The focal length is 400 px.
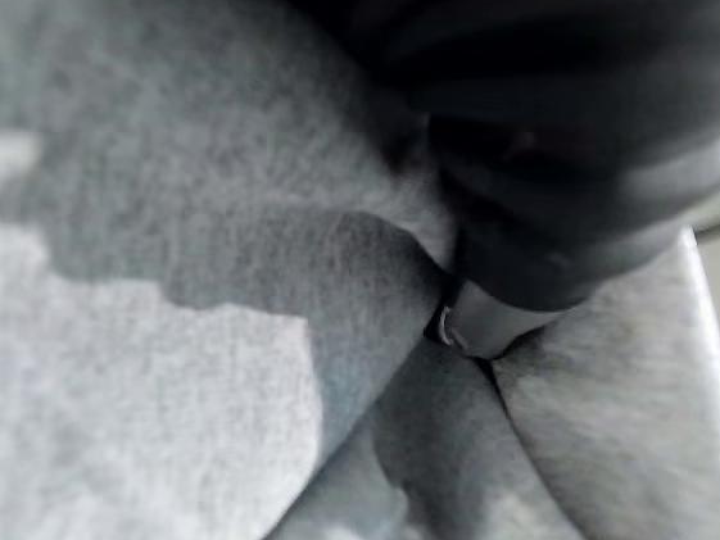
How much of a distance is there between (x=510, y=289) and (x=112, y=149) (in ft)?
0.217

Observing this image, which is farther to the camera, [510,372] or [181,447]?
[510,372]

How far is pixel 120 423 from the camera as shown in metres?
0.056

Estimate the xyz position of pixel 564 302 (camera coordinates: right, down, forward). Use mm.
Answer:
(36, 6, 72)

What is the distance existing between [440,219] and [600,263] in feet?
0.091

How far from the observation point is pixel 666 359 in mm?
72

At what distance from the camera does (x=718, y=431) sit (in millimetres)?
71

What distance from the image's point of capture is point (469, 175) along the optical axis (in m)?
0.071

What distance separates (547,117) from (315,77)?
0.118ft

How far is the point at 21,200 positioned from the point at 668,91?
0.266 feet

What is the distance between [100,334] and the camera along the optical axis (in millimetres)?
57

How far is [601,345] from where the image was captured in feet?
0.244

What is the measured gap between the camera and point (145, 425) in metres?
0.057

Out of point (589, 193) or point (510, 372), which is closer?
point (589, 193)

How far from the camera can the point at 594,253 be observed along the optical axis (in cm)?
6.7

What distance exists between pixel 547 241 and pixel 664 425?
0.137 ft

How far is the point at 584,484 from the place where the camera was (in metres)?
0.079

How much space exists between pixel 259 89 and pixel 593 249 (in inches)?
2.33

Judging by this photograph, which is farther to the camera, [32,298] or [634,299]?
[634,299]

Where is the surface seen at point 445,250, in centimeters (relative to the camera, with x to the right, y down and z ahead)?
(1.7, -0.4, 7.9)

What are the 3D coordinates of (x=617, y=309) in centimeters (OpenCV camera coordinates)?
(4.7, 0.7, 7.3)
